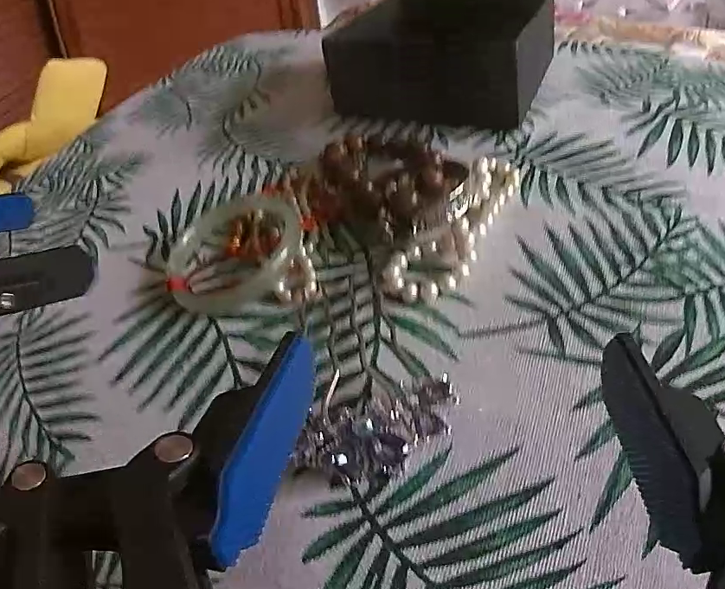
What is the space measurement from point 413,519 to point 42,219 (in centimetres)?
32.0

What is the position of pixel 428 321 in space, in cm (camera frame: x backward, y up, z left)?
(-20.6, -1.1, -2.5)

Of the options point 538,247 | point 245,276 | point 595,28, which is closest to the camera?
point 538,247

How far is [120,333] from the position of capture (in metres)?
0.23

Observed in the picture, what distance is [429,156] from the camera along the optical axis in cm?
23.9

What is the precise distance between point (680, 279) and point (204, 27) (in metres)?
1.22

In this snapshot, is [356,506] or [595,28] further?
[595,28]

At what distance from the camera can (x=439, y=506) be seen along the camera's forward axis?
0.15 m

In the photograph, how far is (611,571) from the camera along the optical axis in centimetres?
12.4

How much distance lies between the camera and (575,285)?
20.2 cm

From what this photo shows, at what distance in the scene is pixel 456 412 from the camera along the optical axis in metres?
0.17

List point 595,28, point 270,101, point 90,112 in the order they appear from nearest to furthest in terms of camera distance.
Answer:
1. point 270,101
2. point 90,112
3. point 595,28

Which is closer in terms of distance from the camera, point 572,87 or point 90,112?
point 572,87

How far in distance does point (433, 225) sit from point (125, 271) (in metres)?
0.17

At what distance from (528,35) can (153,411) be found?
278mm

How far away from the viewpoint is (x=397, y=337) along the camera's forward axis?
203 mm

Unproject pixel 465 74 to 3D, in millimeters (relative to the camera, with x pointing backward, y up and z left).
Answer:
(-279, 124, -56)

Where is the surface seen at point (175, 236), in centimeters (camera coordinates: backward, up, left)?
(-28.2, 2.9, 10.4)

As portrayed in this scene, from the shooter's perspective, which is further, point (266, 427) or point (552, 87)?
point (552, 87)

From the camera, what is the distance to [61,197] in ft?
1.14

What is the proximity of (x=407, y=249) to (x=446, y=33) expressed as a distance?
0.24 metres

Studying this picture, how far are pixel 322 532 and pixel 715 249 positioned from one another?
195 millimetres

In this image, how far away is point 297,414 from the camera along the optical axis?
11.0cm
